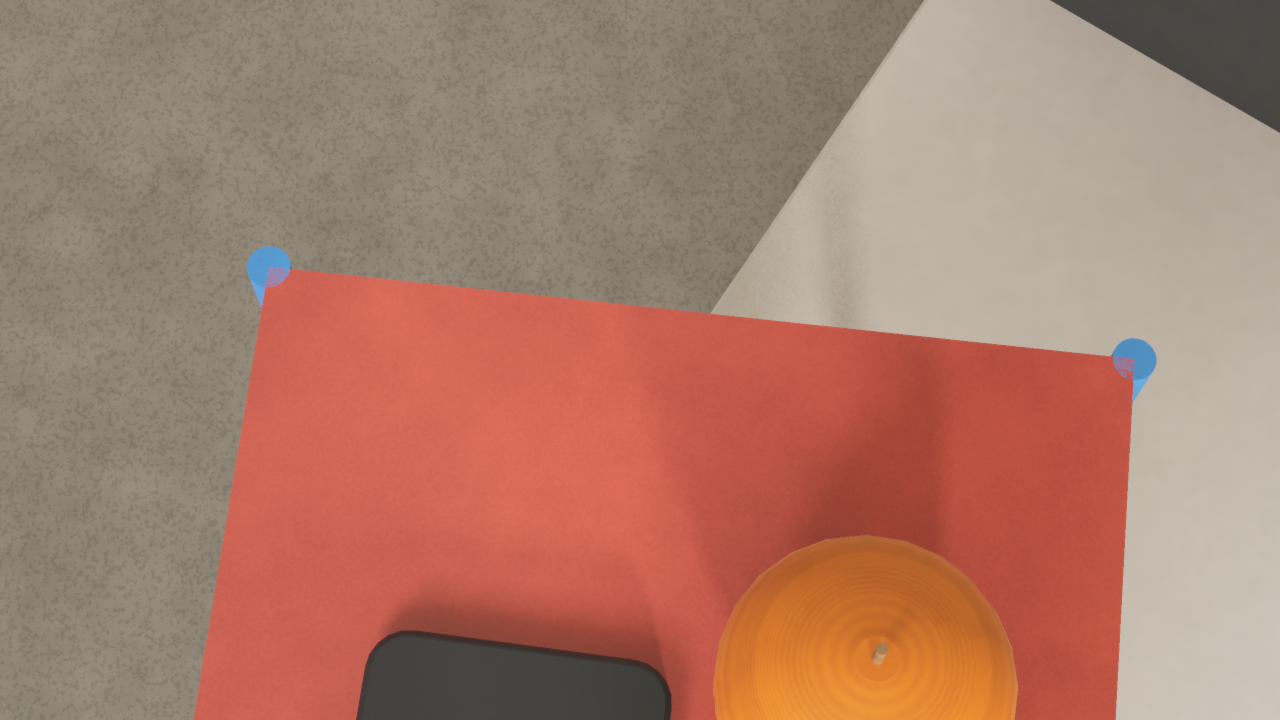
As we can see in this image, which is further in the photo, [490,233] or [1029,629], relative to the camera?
[490,233]

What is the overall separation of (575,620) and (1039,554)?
0.109 meters

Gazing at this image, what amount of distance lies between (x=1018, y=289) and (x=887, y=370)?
0.698 metres

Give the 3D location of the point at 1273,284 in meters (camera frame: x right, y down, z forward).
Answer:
(0.322, -0.038, 1.297)

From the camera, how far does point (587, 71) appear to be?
7.710 ft

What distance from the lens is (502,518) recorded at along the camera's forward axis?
59.8cm

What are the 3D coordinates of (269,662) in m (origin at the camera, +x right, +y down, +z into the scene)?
(-0.085, 0.070, 0.587)

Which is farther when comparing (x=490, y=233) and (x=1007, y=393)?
(x=490, y=233)

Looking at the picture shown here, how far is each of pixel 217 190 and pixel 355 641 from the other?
1.764 meters

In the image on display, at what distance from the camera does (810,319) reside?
1.289 metres

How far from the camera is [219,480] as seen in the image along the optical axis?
222.6cm

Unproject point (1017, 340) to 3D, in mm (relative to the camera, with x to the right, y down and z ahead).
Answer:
(190, -10, 1286)

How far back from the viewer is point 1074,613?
0.592 metres

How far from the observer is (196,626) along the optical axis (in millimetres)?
2186

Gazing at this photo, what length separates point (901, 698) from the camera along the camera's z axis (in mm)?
526

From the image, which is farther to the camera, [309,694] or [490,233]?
[490,233]

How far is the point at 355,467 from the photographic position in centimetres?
60.2

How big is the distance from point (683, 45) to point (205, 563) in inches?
25.32

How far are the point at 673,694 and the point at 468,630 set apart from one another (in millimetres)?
50

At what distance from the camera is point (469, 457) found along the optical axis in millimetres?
603

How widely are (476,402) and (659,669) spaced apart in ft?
0.254
